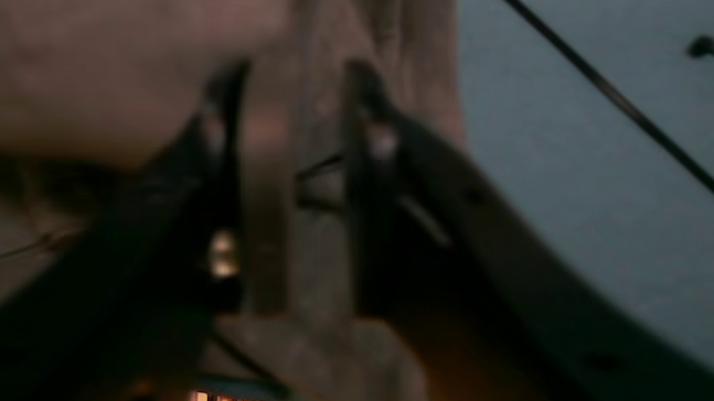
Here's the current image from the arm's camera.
So how far away from us is the spot at 121,231 in this picture?
1) 7 cm 2) 27 cm 3) 14 cm 4) 4 cm
1)

So how far away from us is the spot at 646,209 in this picture?
1) 72 cm 2) 21 cm 3) 39 cm 4) 136 cm
2)

So how far away from us is the spot at 523,264 in this picture?
1) 7 cm 2) 4 cm
1)

So how far away from us is the spot at 499,137 in this picture?
1) 21 cm 2) 11 cm
1)

